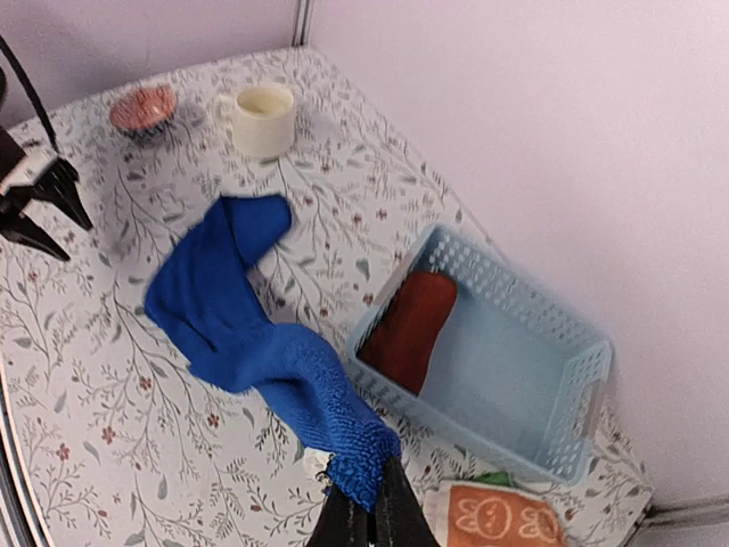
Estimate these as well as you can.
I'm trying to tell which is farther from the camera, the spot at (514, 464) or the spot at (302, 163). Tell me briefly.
It would be the spot at (302, 163).
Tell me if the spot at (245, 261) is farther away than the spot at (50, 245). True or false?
true
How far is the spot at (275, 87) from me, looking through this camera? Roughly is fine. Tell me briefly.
54cm or so.
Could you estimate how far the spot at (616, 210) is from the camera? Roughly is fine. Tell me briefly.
Somewhere near 39cm.
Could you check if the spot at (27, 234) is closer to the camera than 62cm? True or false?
true
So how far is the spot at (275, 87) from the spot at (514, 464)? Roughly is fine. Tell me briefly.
That's roughly 60cm.
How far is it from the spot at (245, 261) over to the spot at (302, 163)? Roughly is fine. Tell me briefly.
Somewhere around 20cm.
